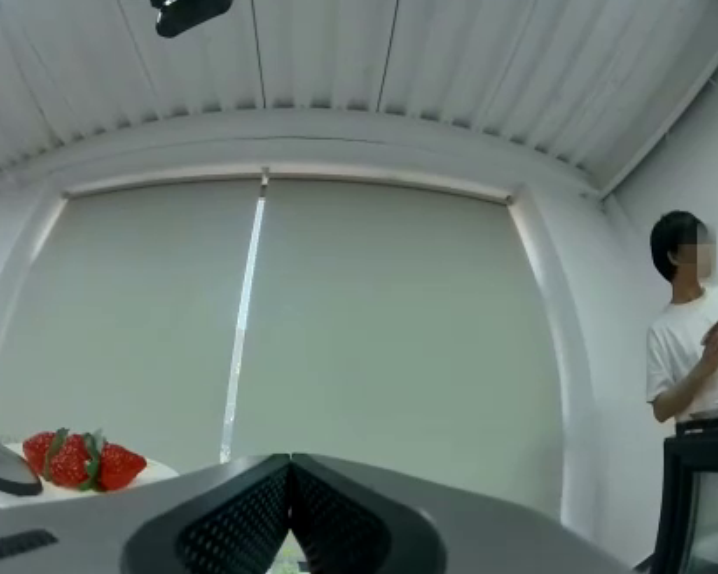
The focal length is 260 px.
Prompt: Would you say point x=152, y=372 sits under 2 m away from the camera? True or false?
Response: True

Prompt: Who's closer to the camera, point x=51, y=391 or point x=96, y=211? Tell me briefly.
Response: Point x=51, y=391, by the look of it.

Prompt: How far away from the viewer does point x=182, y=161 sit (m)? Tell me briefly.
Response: Roughly 1.43 m from the viewpoint.

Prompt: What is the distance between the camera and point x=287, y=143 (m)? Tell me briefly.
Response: It's 1.54 m away.

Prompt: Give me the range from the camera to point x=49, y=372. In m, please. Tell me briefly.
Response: Somewhere near 0.77 m.

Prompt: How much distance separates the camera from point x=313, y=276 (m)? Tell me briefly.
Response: Approximately 1.35 m.

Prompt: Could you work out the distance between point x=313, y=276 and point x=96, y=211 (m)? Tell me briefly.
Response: I'd say 1.66 m.

